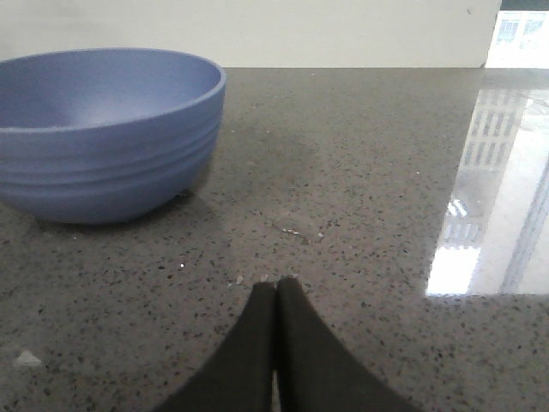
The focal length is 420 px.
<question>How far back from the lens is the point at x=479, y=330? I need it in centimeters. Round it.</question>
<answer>18 centimeters</answer>
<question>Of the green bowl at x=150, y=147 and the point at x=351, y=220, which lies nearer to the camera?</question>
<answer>not in view</answer>
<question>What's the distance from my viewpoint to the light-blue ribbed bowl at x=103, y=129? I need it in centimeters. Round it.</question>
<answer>18 centimeters</answer>
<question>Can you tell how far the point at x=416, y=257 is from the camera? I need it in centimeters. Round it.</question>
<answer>22 centimeters</answer>
